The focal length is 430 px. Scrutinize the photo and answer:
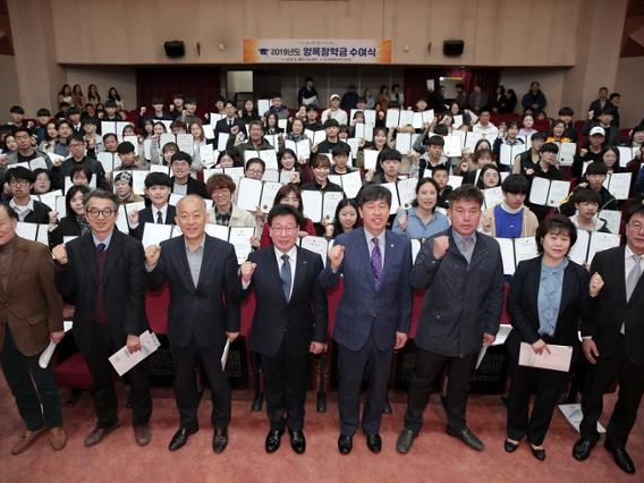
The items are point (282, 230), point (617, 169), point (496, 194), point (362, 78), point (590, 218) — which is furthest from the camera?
point (362, 78)

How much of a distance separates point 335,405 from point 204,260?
1628 millimetres

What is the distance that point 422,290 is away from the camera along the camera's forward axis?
2.86m

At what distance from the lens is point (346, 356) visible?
2718mm

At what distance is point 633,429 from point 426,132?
17.6ft

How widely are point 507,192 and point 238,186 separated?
253 centimetres

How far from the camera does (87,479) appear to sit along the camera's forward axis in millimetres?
2649

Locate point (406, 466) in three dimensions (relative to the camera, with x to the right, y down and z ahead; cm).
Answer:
(54, 145, 282)

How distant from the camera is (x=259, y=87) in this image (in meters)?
14.6

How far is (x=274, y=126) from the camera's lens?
326 inches

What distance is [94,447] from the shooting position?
2.90m

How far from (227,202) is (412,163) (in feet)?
10.7

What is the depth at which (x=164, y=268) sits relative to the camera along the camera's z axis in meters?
2.58

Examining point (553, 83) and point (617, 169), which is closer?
point (617, 169)

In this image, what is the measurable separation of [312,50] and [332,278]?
11.5 m

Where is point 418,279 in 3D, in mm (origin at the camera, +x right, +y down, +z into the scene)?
(556, 219, 2525)

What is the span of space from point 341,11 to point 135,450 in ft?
40.5

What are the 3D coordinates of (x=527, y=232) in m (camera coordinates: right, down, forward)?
(1.77, -0.07, 3.82)

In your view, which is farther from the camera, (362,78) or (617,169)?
(362,78)

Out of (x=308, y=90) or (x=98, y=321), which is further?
(x=308, y=90)

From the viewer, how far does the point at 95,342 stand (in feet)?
8.83

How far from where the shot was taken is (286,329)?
103 inches

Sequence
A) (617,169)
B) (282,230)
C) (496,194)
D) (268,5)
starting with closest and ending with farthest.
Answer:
(282,230) → (496,194) → (617,169) → (268,5)
